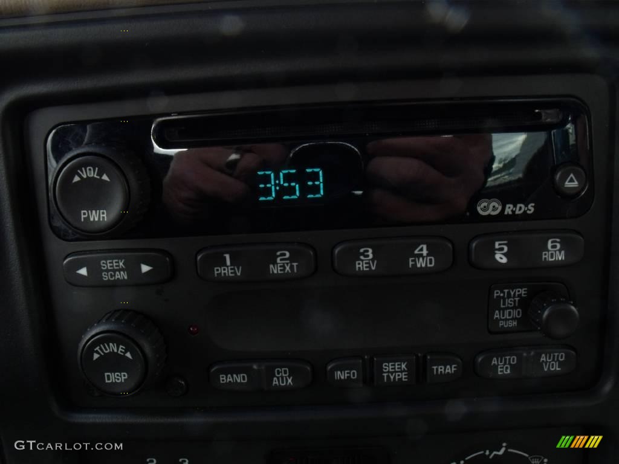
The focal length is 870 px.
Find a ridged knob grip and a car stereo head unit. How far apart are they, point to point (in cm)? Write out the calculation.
Ridged knob grip: at (554, 315), depth ≈ 27.9 cm
Car stereo head unit: at (318, 170), depth ≈ 28.1 cm
Offset across the image ≈ 8.9 cm
Depth offset = 28.1 - 27.9 = 0.2 cm
Distance = sqrt(offset across the image^2 + depth offset^2) = sqrt(8.9^2 + 0.2^2) = 8.9 cm
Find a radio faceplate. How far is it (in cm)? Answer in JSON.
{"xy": [330, 298], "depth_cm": 29.1}
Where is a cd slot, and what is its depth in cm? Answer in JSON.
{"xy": [353, 122], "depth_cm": 28.2}
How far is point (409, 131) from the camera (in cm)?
28.1
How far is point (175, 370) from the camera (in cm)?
29.8
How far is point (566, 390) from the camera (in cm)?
30.3
